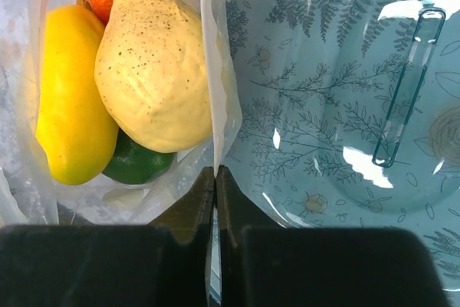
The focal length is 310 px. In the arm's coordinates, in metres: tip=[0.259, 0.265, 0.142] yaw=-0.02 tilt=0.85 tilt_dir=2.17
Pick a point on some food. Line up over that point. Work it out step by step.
Food: at (75, 133)
Where the gripper would land: (302, 131)
Offset right in the image ≈ -0.080 m
Offset up in the image ≈ 0.015 m
Image right, in the arm's axes = (cos(yaw), sin(yaw)) = (cos(-0.02), sin(-0.02)) = (1.000, -0.020)
Image up, in the arm's axes = (-sin(yaw), cos(yaw)) = (0.020, 1.000)
Move = offset right × image right + offset up × image up = -0.080 × (1.000, -0.020) + 0.015 × (0.020, 1.000) = (-0.080, 0.017) m
Target = tip + move = (0.259, 0.265) + (-0.080, 0.017) = (0.179, 0.282) m
Distance to move = √((-0.080)² + 0.017²) = 0.082 m
Lined up to begin with (within 0.02 m)? 0.082 ≥ 0.02, so no
